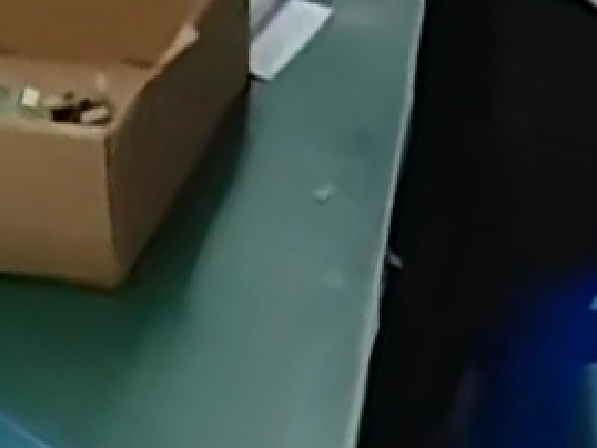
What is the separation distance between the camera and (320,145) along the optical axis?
0.700 m

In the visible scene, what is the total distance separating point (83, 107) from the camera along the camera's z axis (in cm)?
75.9

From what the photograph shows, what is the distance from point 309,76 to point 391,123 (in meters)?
0.097

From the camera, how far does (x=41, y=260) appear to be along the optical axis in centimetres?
61.7

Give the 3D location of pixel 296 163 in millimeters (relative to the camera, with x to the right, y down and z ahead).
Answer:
(-1, -26, 689)

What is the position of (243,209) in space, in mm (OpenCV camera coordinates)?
(-23, -6, 665)

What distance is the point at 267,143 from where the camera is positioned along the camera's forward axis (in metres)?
0.710

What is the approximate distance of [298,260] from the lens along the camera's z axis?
2.087 ft

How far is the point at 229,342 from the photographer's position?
24.27 inches

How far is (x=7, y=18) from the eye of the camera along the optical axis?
31.10 inches

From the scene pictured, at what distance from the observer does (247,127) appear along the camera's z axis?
72.5 centimetres

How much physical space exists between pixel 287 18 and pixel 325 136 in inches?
6.39

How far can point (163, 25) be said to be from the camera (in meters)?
0.769

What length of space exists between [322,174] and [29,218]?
0.135 m

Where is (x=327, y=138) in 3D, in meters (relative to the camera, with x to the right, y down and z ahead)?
(0.012, -0.037, 0.705)
